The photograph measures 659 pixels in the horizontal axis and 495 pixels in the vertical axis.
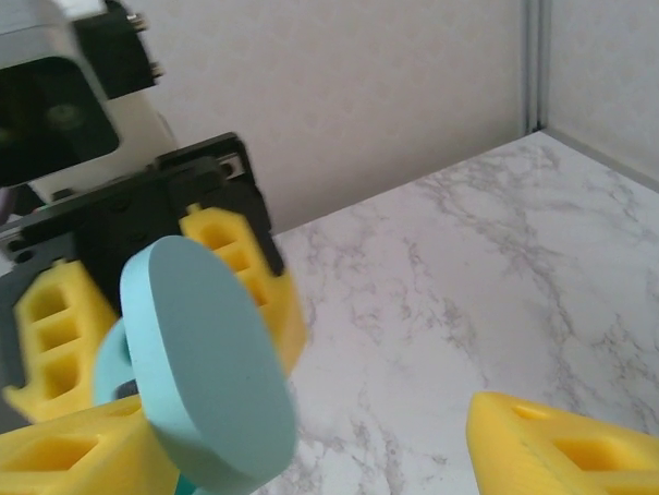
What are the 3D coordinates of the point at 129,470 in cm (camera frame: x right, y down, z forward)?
(-3.2, 3.6, 6.8)

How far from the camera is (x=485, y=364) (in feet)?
1.526

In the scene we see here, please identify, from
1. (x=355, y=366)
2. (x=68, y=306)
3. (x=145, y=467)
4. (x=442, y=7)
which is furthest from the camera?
(x=442, y=7)

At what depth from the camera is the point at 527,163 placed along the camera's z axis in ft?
2.369

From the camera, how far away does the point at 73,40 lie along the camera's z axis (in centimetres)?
11.0

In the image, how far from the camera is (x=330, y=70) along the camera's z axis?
69.0cm

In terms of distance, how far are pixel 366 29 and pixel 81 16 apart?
63.1 centimetres

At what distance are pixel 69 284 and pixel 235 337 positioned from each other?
65 millimetres

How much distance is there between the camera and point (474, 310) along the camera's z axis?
0.524 metres

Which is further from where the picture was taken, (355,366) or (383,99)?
(383,99)

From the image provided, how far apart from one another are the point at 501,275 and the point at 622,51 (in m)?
0.364

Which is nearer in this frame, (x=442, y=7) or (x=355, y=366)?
(x=355, y=366)

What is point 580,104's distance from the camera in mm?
716

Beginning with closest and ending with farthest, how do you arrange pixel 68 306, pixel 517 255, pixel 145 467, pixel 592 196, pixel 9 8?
pixel 145 467 → pixel 9 8 → pixel 68 306 → pixel 517 255 → pixel 592 196

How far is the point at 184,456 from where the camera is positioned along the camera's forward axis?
0.247ft

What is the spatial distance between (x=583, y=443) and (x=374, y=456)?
1.292 ft

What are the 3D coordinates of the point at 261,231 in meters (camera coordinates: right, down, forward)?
(-0.022, -0.005, 0.140)

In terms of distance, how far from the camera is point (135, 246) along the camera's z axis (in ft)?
0.519

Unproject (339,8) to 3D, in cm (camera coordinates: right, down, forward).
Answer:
(1.5, -35.9, 64.0)

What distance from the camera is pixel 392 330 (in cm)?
53.4

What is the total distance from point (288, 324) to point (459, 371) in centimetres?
38.8

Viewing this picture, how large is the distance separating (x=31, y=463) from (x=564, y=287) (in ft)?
1.814

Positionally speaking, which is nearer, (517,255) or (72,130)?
(72,130)
